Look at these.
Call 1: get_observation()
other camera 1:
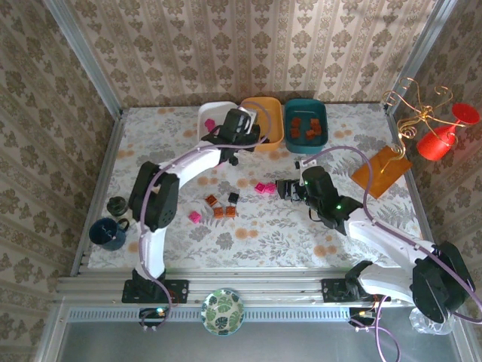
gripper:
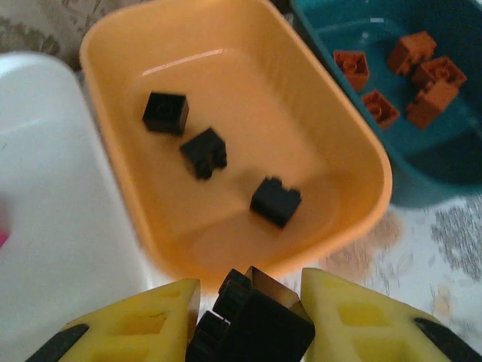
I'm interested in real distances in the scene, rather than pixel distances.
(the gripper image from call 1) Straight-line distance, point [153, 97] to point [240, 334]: 22.7 centimetres.
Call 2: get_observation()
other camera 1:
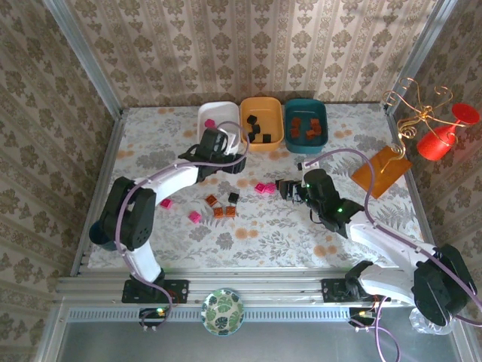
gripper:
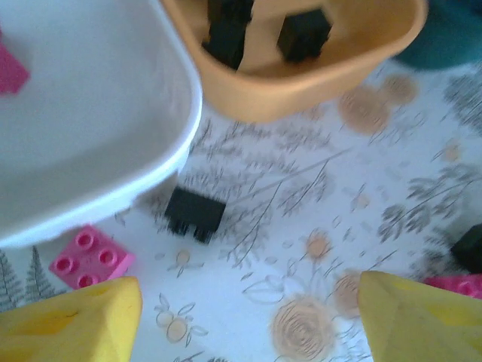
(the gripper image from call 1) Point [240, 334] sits 7.0 centimetres from the camera.
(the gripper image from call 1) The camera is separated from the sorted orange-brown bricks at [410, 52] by 28.2 centimetres.
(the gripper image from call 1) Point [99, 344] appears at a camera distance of 5.8 centimetres.
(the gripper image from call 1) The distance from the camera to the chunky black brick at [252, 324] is 7.0 centimetres.
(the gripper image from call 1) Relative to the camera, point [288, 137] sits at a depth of 26.7 centimetres.
